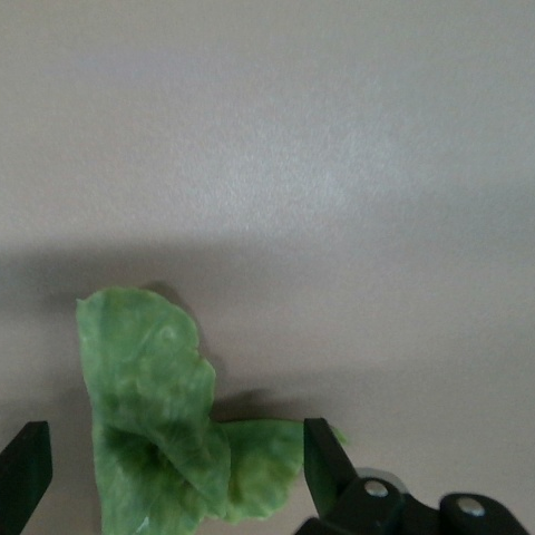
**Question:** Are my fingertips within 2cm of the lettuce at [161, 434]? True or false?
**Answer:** true

